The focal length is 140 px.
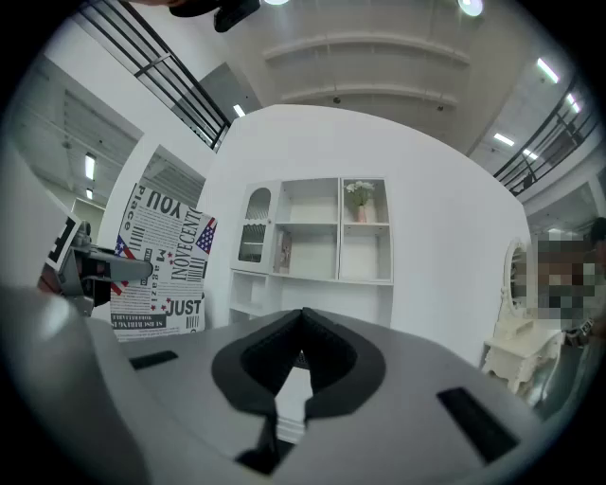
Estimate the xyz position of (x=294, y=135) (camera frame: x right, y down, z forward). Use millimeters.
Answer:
(-102, -1105, 1310)

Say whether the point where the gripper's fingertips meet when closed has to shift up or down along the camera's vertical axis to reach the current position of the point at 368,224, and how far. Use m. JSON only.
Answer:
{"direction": "up", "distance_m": 0.137}

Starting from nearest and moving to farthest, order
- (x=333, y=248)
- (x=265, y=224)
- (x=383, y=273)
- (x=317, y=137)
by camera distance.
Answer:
(x=383, y=273) → (x=265, y=224) → (x=333, y=248) → (x=317, y=137)

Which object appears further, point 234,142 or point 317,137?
point 234,142

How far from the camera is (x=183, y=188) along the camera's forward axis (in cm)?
136.6

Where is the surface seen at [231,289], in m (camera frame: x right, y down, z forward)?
(-0.469, 0.319, 0.846)

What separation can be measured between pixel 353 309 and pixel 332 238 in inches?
19.68

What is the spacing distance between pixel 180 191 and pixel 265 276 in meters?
1.567

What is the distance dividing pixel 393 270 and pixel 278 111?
7.519 ft

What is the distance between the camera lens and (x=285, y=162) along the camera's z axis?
123.1 cm

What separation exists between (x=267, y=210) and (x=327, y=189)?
44.4cm

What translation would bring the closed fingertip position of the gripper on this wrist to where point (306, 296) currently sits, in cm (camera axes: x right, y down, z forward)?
(2.5, 33.2, 82.7)

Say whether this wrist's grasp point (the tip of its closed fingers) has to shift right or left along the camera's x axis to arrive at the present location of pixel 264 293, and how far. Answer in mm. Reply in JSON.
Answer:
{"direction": "left", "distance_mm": 216}

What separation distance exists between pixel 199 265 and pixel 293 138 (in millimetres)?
1533

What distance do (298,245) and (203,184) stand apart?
5.424 feet

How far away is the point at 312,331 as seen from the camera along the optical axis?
0.090 meters

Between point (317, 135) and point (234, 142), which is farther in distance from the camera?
point (234, 142)

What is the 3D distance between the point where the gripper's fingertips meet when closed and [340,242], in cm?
67.3

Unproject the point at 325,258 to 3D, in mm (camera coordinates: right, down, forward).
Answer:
(150, 122, 977)

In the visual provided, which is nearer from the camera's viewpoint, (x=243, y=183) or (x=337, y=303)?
(x=337, y=303)

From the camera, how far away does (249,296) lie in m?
1.029

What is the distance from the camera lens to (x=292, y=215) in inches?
43.88

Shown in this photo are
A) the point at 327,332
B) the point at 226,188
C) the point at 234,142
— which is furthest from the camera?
the point at 234,142

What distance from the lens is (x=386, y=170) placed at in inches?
38.11

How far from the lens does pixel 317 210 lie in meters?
1.073

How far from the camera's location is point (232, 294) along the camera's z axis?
851mm

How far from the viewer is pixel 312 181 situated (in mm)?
907
